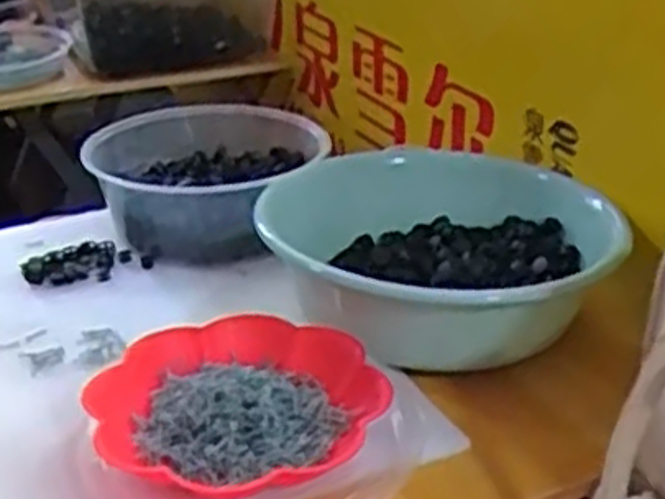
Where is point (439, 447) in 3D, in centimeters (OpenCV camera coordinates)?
(7.4, 13.7, 72.1)

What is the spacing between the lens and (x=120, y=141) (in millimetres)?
1035

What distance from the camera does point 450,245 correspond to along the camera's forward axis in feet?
2.925

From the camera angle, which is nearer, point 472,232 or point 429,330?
point 429,330

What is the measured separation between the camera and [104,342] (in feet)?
2.779

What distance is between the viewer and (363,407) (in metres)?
0.696

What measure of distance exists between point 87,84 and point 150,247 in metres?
0.446

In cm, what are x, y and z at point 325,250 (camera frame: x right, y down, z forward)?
(-0.6, 0.1, 93.9)

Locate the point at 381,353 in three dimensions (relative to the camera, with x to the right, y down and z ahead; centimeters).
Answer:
(3.9, 8.3, 82.1)

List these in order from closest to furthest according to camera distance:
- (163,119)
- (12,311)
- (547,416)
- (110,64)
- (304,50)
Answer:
1. (547,416)
2. (12,311)
3. (163,119)
4. (110,64)
5. (304,50)

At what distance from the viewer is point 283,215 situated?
0.897 metres

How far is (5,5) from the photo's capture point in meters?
1.450

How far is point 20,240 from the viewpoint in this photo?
3.356ft

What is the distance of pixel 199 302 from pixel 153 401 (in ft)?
0.590

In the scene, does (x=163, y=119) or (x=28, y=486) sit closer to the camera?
(x=28, y=486)

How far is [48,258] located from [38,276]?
0.072 ft

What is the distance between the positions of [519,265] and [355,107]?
1.499 feet

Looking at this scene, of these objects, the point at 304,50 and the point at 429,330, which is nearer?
the point at 429,330

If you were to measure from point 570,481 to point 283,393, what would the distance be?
0.204 meters

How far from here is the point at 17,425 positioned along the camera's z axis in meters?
0.746

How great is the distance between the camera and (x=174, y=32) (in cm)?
129.0

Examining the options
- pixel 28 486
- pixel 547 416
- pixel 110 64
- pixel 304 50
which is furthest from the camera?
pixel 304 50

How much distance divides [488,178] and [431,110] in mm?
201
